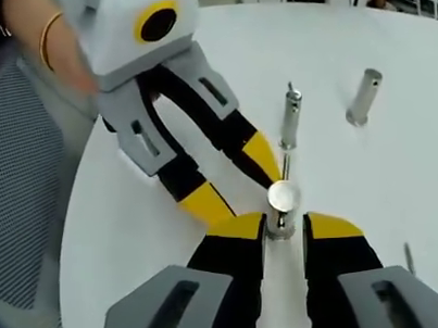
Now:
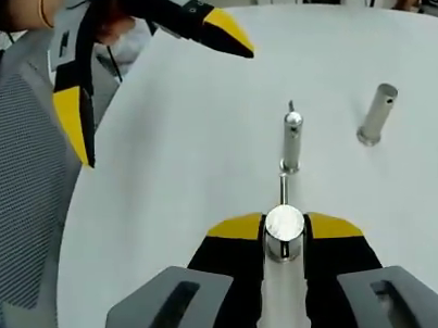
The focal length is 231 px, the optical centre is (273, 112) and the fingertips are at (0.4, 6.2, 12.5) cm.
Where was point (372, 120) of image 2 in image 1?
[359, 102]
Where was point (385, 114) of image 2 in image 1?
[371, 97]
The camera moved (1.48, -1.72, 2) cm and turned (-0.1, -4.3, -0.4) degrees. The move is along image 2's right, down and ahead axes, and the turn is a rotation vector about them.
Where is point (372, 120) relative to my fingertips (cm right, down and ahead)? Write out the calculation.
In image 1: (359, 102)
Lens distortion: small
Without the rotation = (359, 102) rotated by (0.1, 4.3, 0.4) degrees = (379, 102)
Shift in y = 102 - 120 = -18 px
Pixels from centre = 102 - 112 = -10 px
Depth = (focal length · move down - pixels from centre · move ahead) / shift = (231 · (-1.72) - (-10) · 2) / (-18) = (-397.32 - (-20)) / (-18) = -377.32 / (-18) = 21.0 cm
Right of the camera ≈ 9.6 cm
Down from the camera ≈ 0.8 cm
From the fingertips = (right, down, depth) - fingertips = (9.6, 0.8, 21.0) - (0.4, 6.2, 12.5) = (9.2, -5.4, 8.5) cm
Between the fingers? no
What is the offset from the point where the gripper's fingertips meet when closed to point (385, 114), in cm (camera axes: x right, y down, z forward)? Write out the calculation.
In image 1: (371, 97)
Lens distortion: too large to triangulate
Estimated depth ≈ 19.2 cm
Right of the camera ≈ 10.1 cm
Down from the camera ≈ 0.2 cm
From the fingertips = (right, down, depth) - fingertips = (10.1, 0.2, 19.2) - (0.4, 6.2, 12.5) = (9.7, -6.0, 6.7) cm
Between the fingers? no
